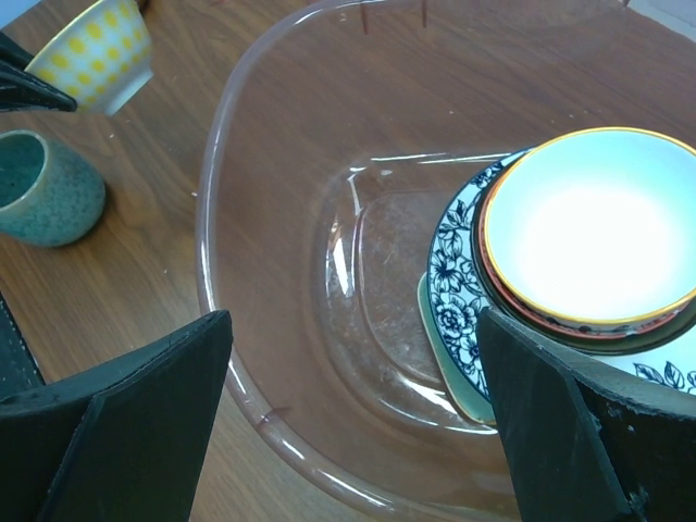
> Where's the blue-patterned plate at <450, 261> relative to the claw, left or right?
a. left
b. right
b
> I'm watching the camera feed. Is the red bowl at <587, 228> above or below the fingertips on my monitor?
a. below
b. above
b
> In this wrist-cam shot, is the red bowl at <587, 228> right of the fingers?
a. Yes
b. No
a
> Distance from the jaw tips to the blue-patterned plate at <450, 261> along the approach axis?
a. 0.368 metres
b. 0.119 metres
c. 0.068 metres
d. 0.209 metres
b
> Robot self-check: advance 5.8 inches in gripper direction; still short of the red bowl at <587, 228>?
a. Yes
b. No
b
